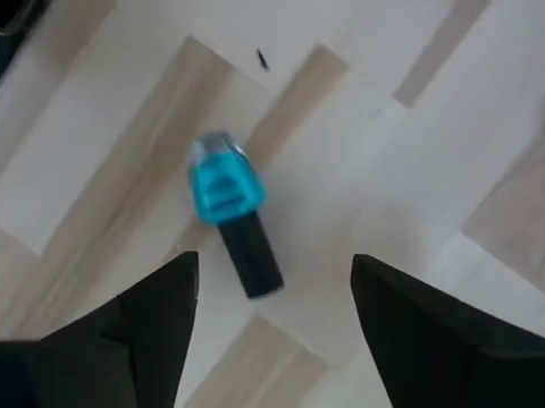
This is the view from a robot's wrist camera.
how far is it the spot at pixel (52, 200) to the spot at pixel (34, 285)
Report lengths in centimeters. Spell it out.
Four centimetres

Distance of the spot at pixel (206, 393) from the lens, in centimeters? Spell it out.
Fifteen centimetres

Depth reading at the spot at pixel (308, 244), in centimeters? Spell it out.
Fifteen centimetres

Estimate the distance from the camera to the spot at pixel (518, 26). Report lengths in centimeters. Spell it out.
Fifteen centimetres

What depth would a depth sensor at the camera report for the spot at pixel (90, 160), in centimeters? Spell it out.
Fifteen centimetres

